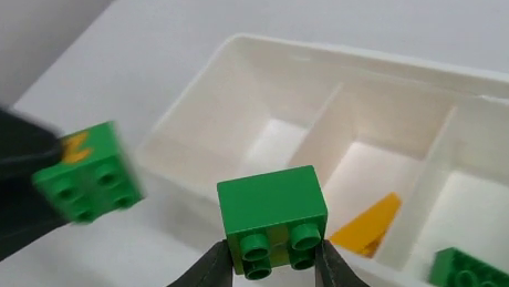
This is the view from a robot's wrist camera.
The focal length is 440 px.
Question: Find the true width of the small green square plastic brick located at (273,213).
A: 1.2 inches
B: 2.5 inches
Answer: A

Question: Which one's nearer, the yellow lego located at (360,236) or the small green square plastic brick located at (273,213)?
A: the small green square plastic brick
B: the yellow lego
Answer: A

